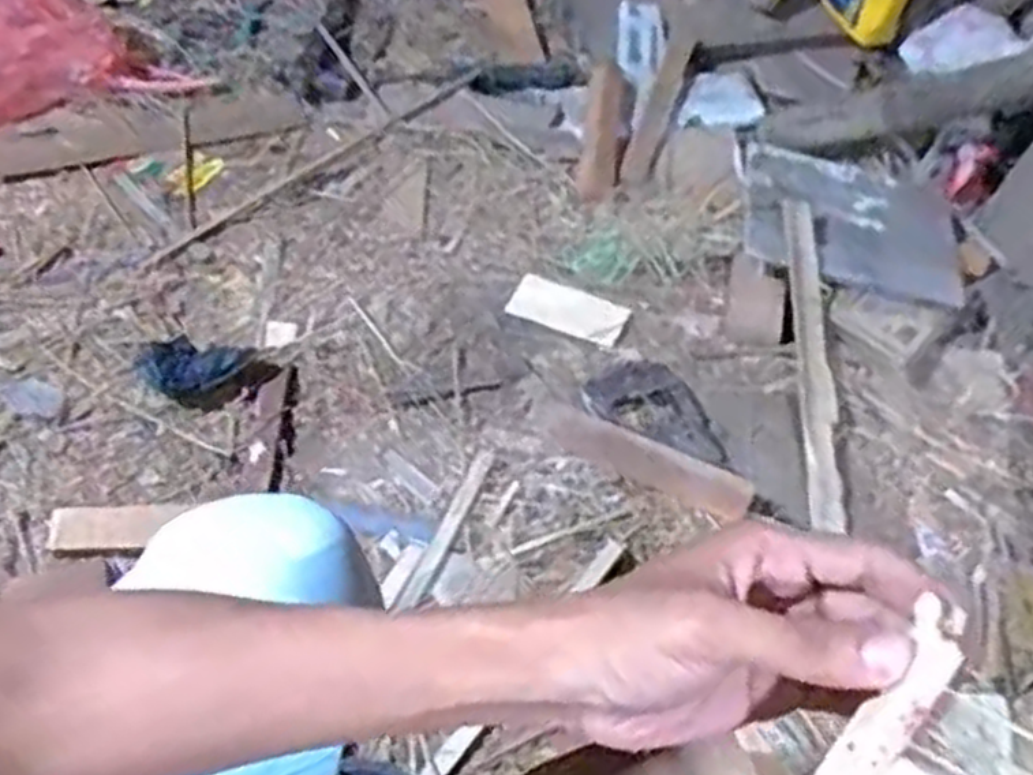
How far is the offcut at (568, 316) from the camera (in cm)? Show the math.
Opposite edges: (512, 291), (623, 332)
Real size: about 12.9 cm
Apparent size = sqrt((623 - 512)^2 + (332 - 291)^2) = 118 px
Focal length: about 1040 px
Distance = focal length * real size / apparent size = 1040 * 12.9 / 118 = 113.7 cm
